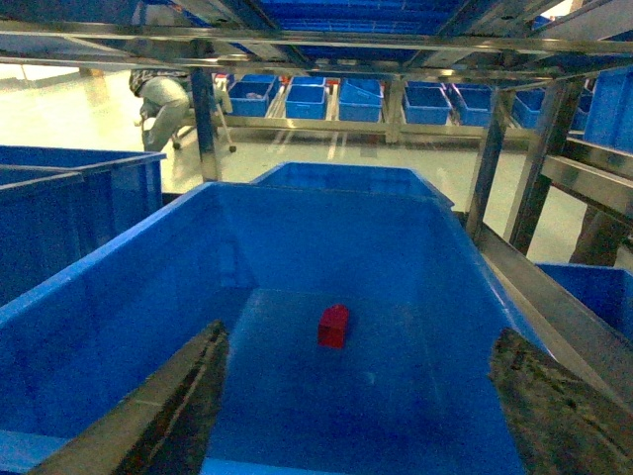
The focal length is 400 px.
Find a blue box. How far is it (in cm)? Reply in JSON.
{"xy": [111, 304], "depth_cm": 32.6}
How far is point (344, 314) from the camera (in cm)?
51.3
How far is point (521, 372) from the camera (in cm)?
8.7
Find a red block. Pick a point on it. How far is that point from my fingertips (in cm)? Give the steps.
Where the fingertips would meet: pixel (357, 336), depth ≈ 10.1 cm
Red block: pixel (332, 326), depth ≈ 48.7 cm
Forward = object depth - fingertip depth = 48.7 - 10.1 = 38.6 cm
Right of the fingertips ≈ 0.3 cm
Down from the fingertips ≈ 7.4 cm
Total distance = √(forward² + right² + down²) = √(38.6² + 0.3² + 7.4²) = 39.3 cm
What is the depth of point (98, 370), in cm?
31.2
